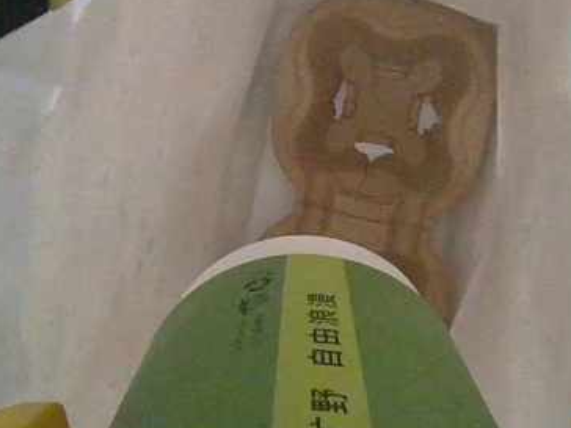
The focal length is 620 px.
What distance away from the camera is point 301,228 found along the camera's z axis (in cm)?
32.9

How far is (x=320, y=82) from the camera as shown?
1.022ft

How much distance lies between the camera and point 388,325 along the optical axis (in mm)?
95

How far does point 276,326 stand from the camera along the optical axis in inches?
3.60

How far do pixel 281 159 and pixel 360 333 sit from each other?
9.24 inches

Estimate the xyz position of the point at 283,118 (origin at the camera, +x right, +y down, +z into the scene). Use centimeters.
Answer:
(-0.1, -4.8, 31.3)

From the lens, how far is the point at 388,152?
332 mm

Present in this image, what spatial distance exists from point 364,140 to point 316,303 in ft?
0.775

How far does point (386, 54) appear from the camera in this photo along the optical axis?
30.8cm

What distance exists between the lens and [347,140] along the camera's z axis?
0.335 metres

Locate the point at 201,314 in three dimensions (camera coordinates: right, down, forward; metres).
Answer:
(-0.014, 0.017, 0.104)

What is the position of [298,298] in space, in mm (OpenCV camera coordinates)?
(2, 14, 98)

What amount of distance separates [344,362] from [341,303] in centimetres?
1.6

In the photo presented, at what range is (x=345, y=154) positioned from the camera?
0.334 metres

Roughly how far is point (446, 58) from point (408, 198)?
7.3 centimetres

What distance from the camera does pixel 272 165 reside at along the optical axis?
357 mm
